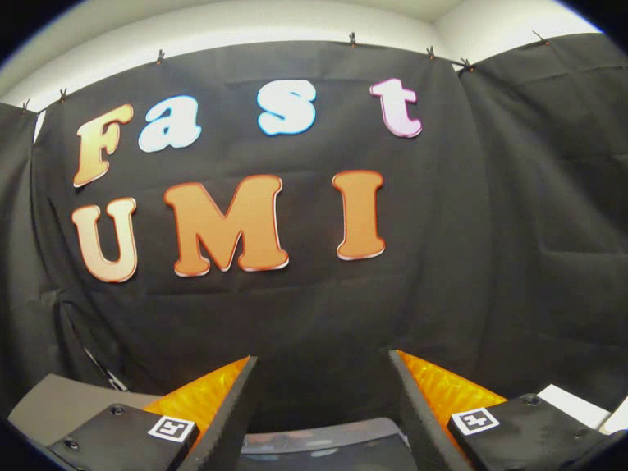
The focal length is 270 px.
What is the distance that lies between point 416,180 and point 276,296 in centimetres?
66.7

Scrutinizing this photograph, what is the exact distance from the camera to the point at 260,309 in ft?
2.846

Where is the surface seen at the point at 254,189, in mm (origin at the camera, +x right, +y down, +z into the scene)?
(-186, -166, 826)

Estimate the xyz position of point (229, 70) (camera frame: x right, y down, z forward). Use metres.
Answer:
(-0.330, -0.745, 0.820)

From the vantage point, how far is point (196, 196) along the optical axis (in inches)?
31.80

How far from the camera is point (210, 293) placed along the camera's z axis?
2.785 ft

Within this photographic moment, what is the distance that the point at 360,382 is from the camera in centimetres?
91.3

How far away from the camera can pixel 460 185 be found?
867 millimetres

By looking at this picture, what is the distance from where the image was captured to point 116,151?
783 mm

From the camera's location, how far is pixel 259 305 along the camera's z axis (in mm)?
866

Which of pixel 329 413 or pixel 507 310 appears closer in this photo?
pixel 507 310

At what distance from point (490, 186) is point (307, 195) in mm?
693

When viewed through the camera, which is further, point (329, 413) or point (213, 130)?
point (329, 413)

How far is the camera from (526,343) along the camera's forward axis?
74.1cm

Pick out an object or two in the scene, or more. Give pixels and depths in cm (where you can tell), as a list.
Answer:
- small square black-and-white marker (171, 427): 5.8 cm
- flat grey panel (60, 407)
- booth (528, 233): 74.8 cm

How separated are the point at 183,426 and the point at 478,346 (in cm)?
119.3

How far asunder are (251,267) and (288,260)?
0.123 m
